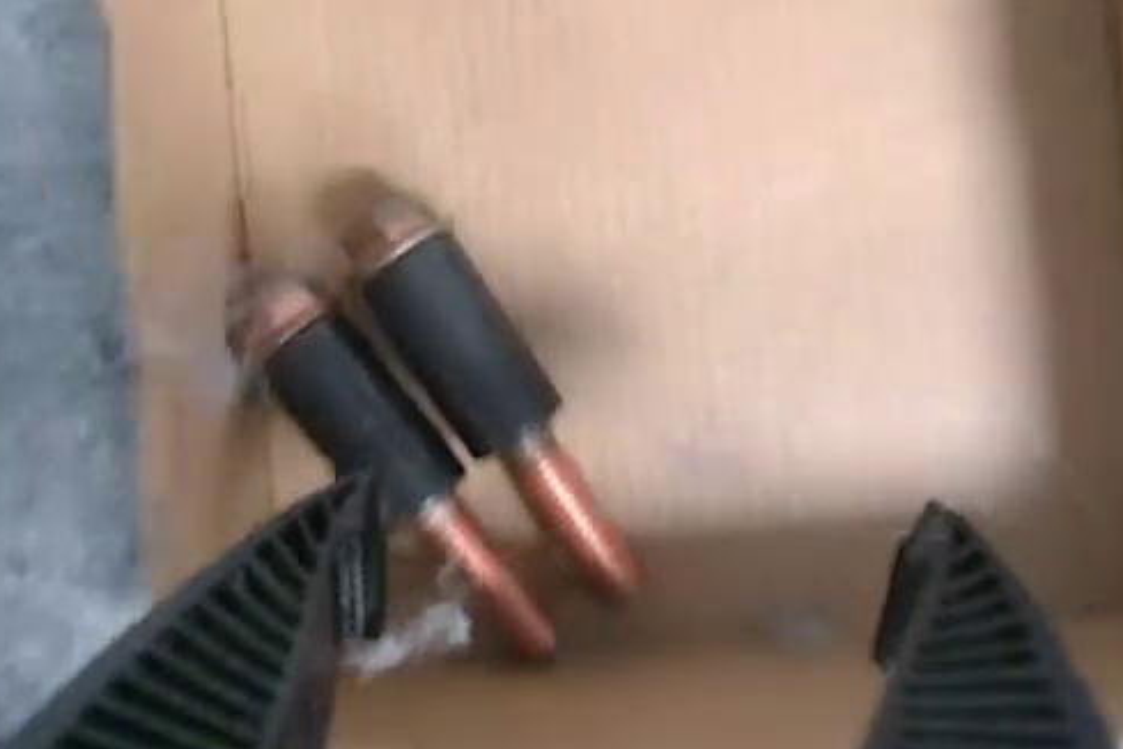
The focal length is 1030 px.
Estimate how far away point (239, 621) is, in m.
0.092
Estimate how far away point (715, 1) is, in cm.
17.4
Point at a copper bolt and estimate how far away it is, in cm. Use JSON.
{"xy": [448, 522], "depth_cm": 16.4}
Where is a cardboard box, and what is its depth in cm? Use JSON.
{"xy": [775, 63], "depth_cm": 17.3}
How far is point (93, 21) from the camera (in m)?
0.184
